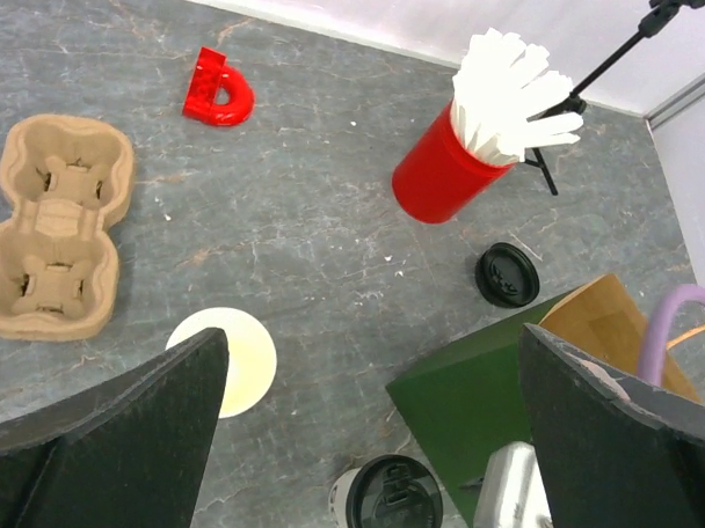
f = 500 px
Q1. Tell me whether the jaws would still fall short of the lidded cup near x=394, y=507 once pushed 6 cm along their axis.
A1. No.

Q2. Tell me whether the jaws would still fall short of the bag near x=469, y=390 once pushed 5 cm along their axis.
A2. Yes.

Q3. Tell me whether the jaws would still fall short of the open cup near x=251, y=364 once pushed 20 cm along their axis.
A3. No.

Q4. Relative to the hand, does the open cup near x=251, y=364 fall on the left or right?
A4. left

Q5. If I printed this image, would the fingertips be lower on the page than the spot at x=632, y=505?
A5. No.

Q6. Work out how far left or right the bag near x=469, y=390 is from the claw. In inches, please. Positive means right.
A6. +3.3

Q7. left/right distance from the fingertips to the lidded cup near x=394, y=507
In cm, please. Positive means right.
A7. +1.8

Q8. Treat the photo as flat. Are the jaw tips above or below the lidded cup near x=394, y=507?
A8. Above.

